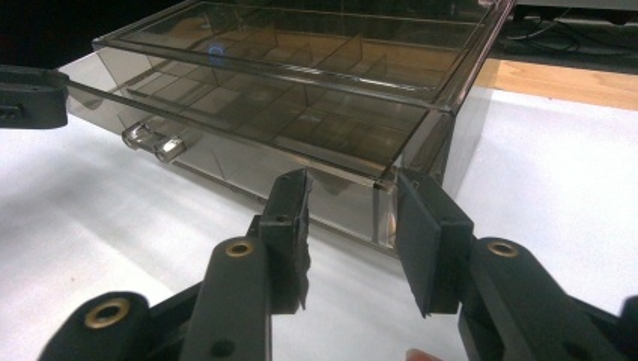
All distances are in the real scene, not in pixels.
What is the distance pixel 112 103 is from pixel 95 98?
1.7 centimetres

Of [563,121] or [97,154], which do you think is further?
[97,154]

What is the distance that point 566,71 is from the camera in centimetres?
32.9

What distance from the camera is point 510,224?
0.193 meters

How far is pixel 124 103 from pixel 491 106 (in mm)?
269

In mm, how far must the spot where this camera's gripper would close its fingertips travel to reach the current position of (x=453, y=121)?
42

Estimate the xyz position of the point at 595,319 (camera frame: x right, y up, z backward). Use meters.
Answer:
(0.051, -0.026, -0.060)

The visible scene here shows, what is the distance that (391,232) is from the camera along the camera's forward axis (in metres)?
0.095

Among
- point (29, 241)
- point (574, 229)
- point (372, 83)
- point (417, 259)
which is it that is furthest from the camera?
point (29, 241)

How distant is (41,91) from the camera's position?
0.591 feet

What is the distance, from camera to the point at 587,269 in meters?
0.168

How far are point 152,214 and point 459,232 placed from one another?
230 mm

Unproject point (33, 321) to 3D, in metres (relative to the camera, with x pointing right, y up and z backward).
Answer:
(-0.168, -0.084, -0.193)

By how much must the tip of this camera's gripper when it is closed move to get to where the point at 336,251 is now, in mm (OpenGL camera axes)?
(2, -37, -85)

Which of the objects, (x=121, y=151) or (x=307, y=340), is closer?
(x=307, y=340)

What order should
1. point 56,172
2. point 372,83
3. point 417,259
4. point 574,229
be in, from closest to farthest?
point 417,259
point 372,83
point 574,229
point 56,172

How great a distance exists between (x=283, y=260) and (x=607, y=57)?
1.903 m

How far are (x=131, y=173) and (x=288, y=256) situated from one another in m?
0.258

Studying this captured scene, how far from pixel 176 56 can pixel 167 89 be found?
0.040 metres

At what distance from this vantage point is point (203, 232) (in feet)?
0.729

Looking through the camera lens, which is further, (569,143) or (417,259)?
(569,143)

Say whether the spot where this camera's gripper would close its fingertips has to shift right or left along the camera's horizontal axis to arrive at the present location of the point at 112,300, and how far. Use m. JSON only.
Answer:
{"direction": "left", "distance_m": 0.044}

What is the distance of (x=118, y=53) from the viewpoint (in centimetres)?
20.6

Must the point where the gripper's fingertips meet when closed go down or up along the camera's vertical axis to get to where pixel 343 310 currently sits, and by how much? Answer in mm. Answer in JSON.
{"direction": "down", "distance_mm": 62}

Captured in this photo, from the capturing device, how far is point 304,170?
0.095m

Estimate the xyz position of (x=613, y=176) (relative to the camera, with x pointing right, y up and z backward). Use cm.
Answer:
(18.8, 0.2, -20.8)

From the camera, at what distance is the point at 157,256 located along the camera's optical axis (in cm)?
21.3
